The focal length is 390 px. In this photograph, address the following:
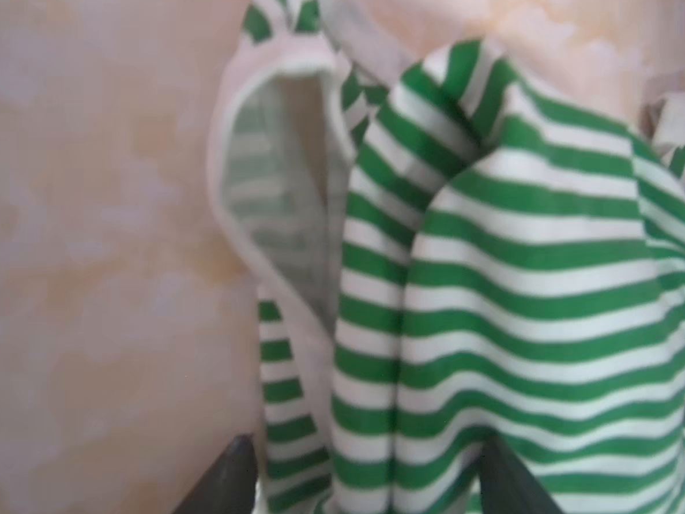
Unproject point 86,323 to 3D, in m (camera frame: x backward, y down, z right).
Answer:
(-0.082, 0.012, -0.051)

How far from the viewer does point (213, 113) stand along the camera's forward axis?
85mm

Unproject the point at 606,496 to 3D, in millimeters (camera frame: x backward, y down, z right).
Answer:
(-92, 54, 64)

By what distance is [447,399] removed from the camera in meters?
0.078

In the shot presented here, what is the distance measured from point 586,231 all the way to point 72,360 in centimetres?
11.0

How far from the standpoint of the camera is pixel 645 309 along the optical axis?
87 millimetres

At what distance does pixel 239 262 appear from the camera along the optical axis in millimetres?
92

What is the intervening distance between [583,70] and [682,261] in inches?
2.63

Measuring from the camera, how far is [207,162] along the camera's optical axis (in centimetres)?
8.4

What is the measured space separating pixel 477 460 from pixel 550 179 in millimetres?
59

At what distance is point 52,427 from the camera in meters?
0.083

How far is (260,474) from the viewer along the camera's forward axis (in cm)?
9.9

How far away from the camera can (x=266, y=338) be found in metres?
0.095

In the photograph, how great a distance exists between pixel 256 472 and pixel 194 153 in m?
0.073

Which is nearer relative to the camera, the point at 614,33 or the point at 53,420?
the point at 53,420

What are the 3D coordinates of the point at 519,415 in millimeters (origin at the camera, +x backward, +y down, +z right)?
(-83, 32, 39)

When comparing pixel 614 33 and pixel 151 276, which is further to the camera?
pixel 614 33

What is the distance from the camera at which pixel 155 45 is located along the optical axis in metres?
0.081

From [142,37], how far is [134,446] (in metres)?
0.080

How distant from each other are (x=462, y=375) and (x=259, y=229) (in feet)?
0.172

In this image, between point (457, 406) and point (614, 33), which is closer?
point (457, 406)
